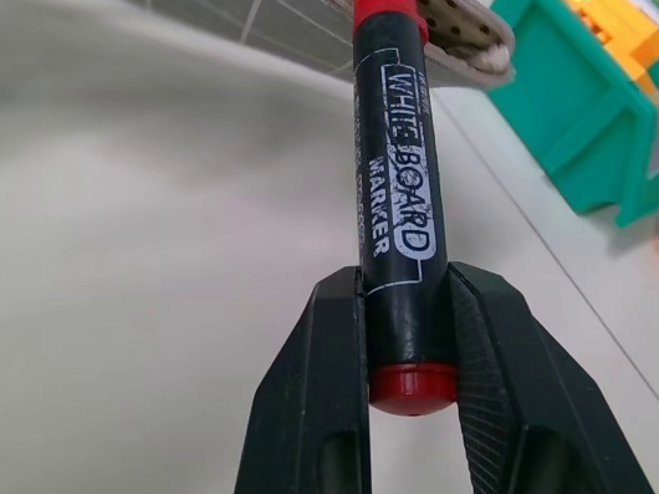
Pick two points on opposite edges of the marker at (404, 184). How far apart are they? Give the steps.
Real span ~ 1.7 cm
Opposite edges: (357, 188), (439, 182)
Span in pixels = sqrt((439 - 357)**2 + (188 - 182)**2) = 82 px
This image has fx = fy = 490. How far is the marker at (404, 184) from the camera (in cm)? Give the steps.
Depth = focal length * real span / span in pixels = 490 * 1.7 / 82 = 10.2 cm
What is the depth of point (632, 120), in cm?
26.4
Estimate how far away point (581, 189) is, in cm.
30.6
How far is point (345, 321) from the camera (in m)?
0.074
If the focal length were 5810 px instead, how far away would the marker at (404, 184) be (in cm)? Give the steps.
Depth = focal length * real span / span in pixels = 5810 * 1.7 / 82 = 120.5 cm
